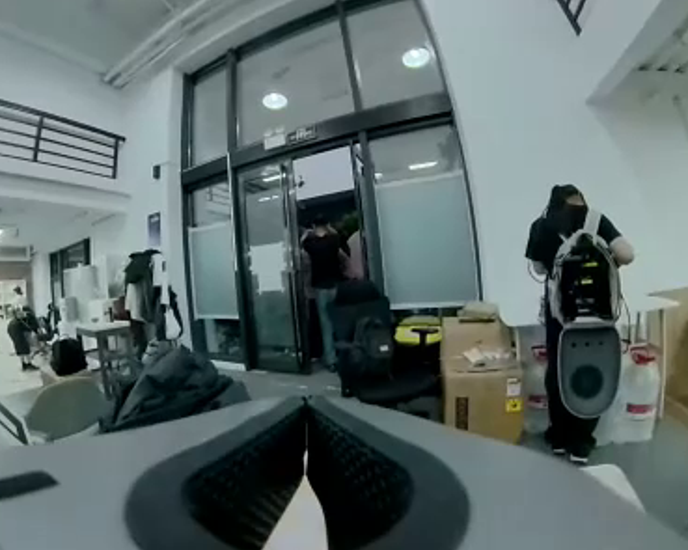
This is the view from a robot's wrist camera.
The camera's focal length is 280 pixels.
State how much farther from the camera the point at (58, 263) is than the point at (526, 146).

8.9 feet

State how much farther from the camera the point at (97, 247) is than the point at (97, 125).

2.2 feet

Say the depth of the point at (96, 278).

10.7 feet

